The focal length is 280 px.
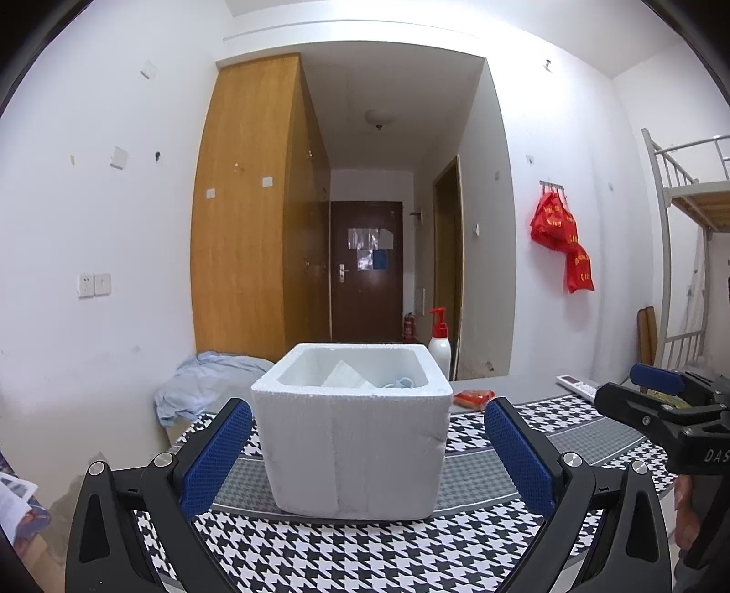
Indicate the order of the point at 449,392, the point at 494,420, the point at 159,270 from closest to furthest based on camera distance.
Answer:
1. the point at 494,420
2. the point at 449,392
3. the point at 159,270

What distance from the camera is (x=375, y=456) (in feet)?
0.765

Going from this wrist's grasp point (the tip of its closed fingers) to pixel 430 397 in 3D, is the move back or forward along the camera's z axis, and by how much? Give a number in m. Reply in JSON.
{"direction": "forward", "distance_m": 0.092}

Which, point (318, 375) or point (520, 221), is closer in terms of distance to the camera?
point (318, 375)

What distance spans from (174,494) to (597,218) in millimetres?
2188

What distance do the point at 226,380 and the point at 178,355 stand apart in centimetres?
37.5

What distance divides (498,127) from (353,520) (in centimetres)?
194.7

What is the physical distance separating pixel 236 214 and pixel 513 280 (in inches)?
62.97

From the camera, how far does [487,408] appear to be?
0.106 m

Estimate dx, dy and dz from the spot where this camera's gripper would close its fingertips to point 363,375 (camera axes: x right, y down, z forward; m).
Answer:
(-0.005, 0.045, 0.252)

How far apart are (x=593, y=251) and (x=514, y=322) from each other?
811 mm

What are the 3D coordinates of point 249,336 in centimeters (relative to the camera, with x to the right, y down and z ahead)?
(-66.9, 10.9, 149.2)

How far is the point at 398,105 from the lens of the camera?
6.589 feet

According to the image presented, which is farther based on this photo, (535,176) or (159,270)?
(535,176)

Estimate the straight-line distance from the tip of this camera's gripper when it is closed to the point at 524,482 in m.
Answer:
0.082

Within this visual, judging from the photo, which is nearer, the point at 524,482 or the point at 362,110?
the point at 524,482

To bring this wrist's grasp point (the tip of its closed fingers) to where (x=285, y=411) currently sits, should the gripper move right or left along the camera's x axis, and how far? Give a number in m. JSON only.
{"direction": "left", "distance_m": 0.071}

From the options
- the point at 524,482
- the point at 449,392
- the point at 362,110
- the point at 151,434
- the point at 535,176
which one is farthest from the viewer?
the point at 362,110

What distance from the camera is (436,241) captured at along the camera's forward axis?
2.857 meters

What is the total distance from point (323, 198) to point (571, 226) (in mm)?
2686

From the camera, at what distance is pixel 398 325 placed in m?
4.110

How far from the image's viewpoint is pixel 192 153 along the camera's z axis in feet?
4.019

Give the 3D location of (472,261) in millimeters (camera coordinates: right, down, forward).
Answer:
(796, -426, 1990)

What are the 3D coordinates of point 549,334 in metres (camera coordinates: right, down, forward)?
(1.093, 0.102, 1.437)

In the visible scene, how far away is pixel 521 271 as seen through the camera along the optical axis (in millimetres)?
1379

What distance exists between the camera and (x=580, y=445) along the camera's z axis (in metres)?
0.325

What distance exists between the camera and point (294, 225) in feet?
5.562
